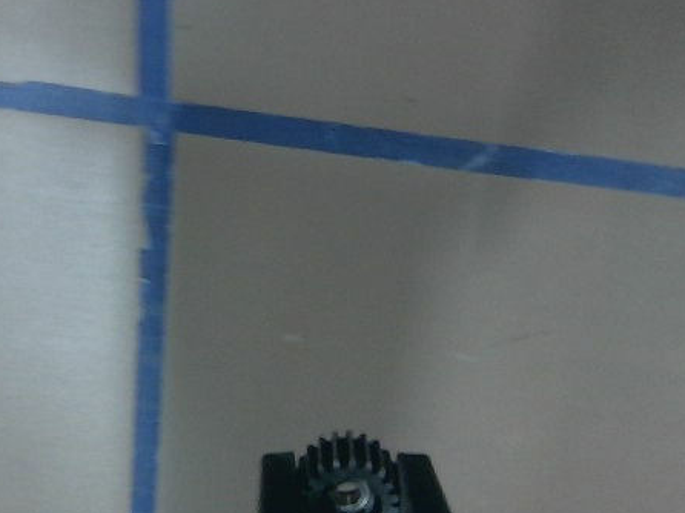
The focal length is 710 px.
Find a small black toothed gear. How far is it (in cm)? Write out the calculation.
Location: (349, 478)
Endpoints: (302, 493), (397, 485)
Span in pixels = √((397 - 302)² + (493 - 485)²) = 95 px
True span ≈ 1.9 cm
Distance from the camera = focal length · true span / span in pixels = 710 · 1.9 / 95 = 14.2 cm
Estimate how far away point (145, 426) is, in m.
0.269
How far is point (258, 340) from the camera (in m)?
0.255
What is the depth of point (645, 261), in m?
0.242
